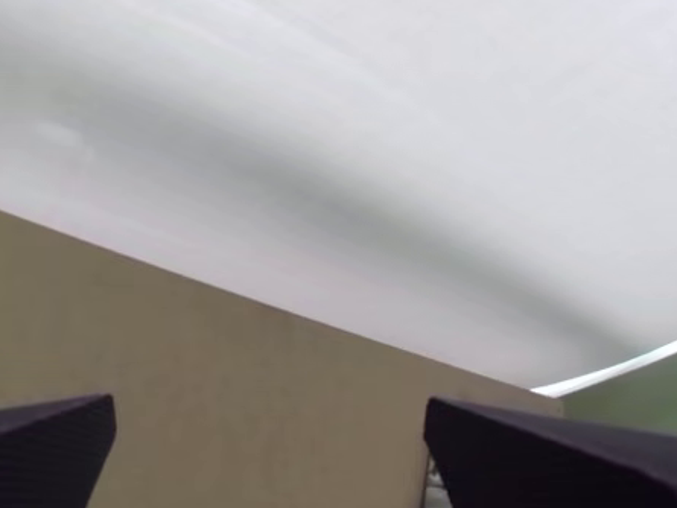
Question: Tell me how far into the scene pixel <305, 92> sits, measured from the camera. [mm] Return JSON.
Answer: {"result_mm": 387}

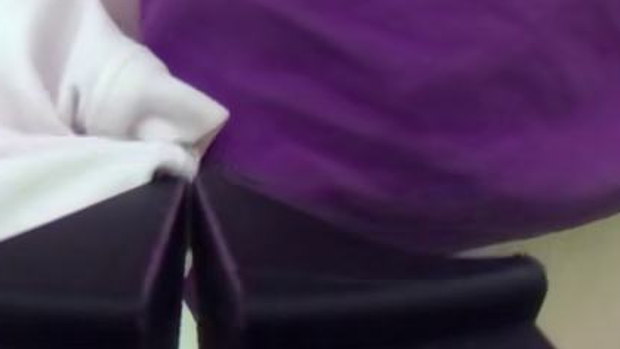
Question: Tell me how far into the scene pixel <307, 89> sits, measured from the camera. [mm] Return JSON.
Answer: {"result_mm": 122}

